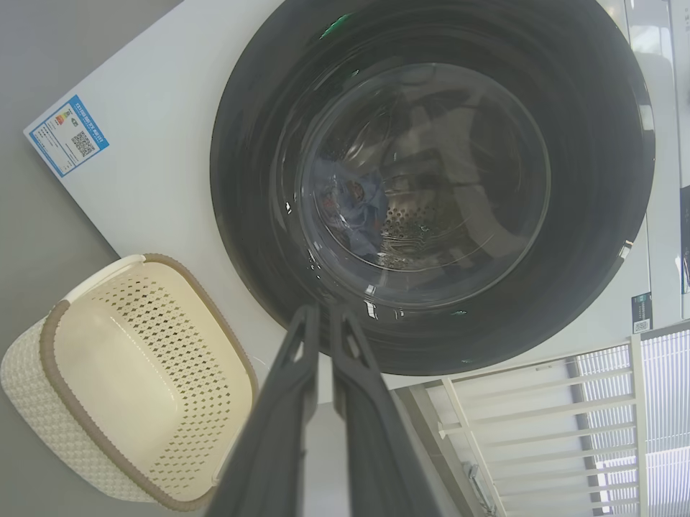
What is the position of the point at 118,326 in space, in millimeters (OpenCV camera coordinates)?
(-344, 103, 512)

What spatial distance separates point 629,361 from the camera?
4.922ft

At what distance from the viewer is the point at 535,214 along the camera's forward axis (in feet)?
1.355

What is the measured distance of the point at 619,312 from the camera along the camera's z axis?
1.541 ft

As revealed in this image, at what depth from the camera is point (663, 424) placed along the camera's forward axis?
165.9 cm

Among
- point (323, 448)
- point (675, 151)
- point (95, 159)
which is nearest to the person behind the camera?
point (675, 151)

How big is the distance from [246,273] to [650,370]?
6.293 ft

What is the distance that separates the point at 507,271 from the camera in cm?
44.3

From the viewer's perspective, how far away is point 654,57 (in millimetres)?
338

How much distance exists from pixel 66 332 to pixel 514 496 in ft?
7.778

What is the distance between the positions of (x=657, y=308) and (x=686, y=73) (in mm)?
286

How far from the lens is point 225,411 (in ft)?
1.728

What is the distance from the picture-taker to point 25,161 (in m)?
0.463

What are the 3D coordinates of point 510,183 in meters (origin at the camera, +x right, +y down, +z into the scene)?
(0.194, -0.088, 0.418)

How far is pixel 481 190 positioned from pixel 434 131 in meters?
0.093

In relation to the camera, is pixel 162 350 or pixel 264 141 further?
pixel 162 350

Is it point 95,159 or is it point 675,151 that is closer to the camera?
point 675,151

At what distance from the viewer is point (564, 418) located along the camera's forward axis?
168.9 centimetres

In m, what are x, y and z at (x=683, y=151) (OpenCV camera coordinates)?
(0.362, -0.115, 0.373)

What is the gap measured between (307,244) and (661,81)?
417mm

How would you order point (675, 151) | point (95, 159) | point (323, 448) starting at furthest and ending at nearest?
point (323, 448)
point (95, 159)
point (675, 151)

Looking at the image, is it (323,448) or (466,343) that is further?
(323,448)

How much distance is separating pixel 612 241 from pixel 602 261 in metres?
0.024
